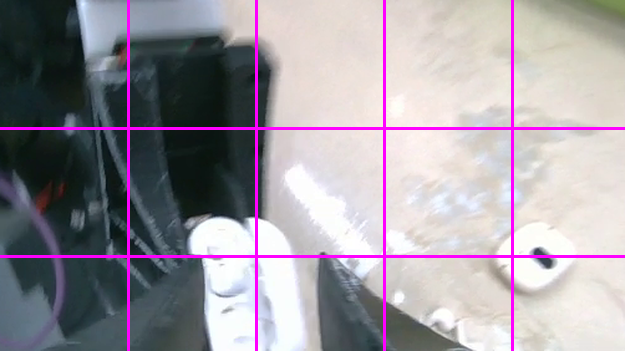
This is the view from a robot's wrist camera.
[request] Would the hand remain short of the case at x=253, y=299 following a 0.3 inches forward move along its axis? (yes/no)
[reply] yes
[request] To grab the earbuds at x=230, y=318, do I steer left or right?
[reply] From what I can see, left.
